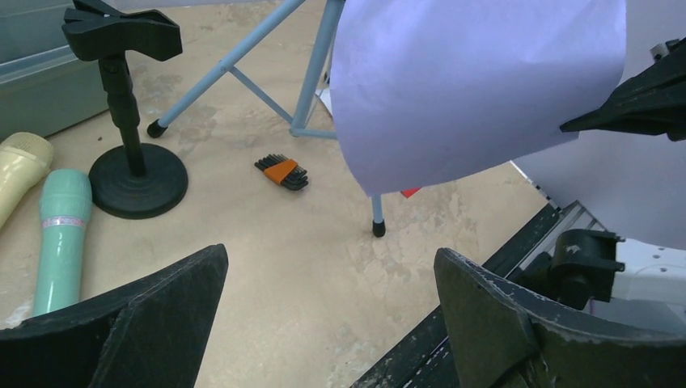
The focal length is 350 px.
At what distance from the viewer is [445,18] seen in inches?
9.00

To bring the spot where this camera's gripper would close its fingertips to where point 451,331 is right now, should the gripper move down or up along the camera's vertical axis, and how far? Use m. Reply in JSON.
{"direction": "down", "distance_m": 0.024}

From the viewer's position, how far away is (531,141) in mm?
282

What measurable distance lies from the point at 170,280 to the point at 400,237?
1.482 feet

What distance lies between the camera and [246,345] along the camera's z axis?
38.1cm

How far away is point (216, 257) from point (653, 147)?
74.1 centimetres

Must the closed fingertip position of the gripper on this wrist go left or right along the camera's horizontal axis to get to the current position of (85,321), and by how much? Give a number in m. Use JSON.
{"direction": "left", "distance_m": 0.046}

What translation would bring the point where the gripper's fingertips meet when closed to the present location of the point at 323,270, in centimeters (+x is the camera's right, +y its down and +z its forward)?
(-2.4, 7.4, 31.2)

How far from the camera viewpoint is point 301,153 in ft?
1.827

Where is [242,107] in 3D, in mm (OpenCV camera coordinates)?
(-172, -143, 569)

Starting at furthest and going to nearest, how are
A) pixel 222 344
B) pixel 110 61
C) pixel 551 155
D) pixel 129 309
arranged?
pixel 551 155 > pixel 222 344 > pixel 110 61 > pixel 129 309

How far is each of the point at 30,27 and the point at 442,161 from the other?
0.551m

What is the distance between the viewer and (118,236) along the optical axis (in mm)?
399

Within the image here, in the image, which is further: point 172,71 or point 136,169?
point 172,71

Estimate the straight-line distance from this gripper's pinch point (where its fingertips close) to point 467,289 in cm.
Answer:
6.0

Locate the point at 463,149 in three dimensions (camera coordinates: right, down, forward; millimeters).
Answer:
(91, -37, 275)

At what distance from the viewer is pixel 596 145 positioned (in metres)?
0.653

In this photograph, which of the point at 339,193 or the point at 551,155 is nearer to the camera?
the point at 339,193

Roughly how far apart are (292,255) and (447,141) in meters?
0.268

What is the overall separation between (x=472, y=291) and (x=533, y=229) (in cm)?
61.8

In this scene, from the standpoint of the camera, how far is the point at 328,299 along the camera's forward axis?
1.443ft

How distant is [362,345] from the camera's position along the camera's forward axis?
1.387ft

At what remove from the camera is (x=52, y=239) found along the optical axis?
0.343m

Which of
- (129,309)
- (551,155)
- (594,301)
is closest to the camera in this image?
(129,309)

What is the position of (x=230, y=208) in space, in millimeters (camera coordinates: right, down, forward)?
(-155, 17, 464)

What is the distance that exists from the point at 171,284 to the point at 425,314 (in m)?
0.428

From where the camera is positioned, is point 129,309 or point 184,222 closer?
point 129,309
